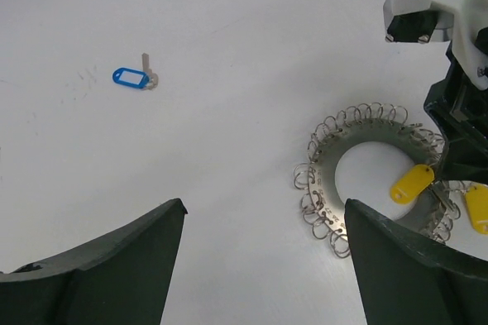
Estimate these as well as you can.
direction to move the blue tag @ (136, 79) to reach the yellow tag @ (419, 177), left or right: right
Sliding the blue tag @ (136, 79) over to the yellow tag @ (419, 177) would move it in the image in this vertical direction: down.
